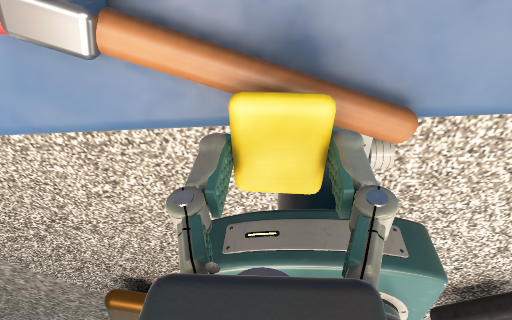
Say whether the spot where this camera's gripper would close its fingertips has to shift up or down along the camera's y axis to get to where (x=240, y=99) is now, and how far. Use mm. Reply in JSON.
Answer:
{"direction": "up", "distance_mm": 21}

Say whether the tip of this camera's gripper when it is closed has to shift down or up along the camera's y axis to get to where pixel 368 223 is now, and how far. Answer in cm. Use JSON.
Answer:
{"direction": "down", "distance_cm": 1.9}

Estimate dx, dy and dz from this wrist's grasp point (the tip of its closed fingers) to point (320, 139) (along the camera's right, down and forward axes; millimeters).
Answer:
(15, -8, -10)

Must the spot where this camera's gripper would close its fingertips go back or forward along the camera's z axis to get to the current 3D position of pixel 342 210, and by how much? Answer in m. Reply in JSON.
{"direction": "back", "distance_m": 0.019}

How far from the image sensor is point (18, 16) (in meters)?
0.119

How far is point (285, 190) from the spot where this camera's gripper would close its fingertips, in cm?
1.7

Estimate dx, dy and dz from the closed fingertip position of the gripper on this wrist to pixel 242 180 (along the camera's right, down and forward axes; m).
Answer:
(-0.015, 0.009, 0.008)

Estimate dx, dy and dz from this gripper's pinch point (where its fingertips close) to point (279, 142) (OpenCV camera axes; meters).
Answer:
(0.000, -0.007, -0.008)

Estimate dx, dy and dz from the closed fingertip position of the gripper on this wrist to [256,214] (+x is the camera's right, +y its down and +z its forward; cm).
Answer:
(-0.9, 6.9, 24.6)

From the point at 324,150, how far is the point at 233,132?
0.036m

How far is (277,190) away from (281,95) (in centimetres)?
4.5

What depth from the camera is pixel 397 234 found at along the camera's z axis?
0.334 meters

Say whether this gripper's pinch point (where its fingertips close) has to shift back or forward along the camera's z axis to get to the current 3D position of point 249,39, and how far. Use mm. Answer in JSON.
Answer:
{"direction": "forward", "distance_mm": 20}

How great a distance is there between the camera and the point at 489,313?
1724 millimetres

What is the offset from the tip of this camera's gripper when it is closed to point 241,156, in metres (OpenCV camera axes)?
(-0.015, -0.001, -0.001)

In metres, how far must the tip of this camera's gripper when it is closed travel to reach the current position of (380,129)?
0.062

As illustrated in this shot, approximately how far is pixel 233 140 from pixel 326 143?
36 mm

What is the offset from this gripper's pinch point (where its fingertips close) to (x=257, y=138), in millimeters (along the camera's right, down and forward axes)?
(-9, -8, -8)

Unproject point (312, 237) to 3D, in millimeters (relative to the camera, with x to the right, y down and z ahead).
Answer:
(64, 87, 328)

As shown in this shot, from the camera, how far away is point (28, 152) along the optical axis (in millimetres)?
1409
